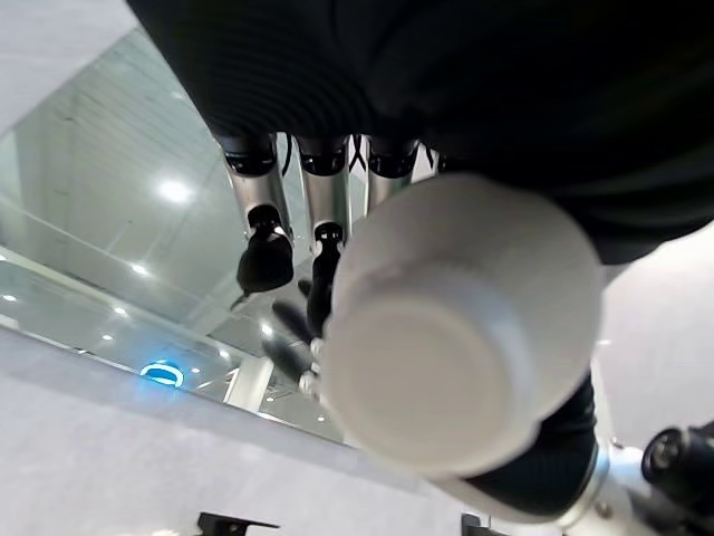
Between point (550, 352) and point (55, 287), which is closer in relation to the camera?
point (550, 352)

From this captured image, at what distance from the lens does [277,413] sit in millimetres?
547

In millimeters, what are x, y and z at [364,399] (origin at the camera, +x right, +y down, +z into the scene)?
(0, 20, 64)

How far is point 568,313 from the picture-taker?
0.061m

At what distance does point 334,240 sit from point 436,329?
94 millimetres

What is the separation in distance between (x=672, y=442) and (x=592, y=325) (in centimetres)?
14.6

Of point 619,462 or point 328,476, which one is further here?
point 328,476

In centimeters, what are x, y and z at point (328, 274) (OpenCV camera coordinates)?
(-1.4, -0.7, 14.0)

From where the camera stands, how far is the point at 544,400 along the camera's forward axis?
6.4cm

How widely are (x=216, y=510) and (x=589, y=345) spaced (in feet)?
1.729

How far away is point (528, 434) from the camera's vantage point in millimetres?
65

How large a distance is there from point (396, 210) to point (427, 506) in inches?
29.54

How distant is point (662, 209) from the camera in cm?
5.3

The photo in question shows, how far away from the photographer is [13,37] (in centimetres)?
43.8

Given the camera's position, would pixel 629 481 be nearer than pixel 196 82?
No

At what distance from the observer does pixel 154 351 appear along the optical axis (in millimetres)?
468

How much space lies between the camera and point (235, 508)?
468 millimetres
